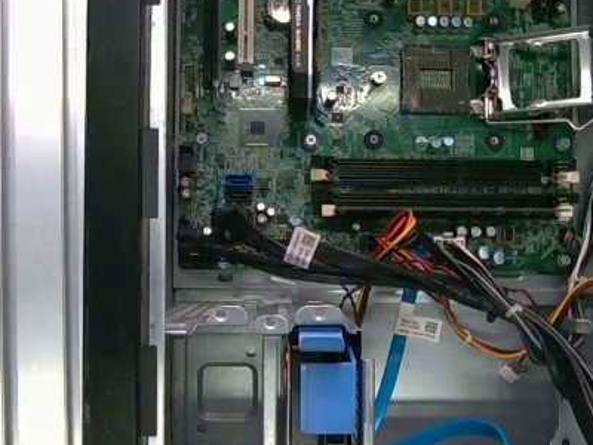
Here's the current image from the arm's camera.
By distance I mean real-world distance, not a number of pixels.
1. Pixel (189,171) to pixel (442,122), how far?
15.7 cm
2. Where in the image do you see the motherboard, and how far from the camera (in centimeters)?
(411,63), 36.5 cm
3. Tell me how far into the scene pixel (132,120) sits, measured from the camera.
20.1 cm
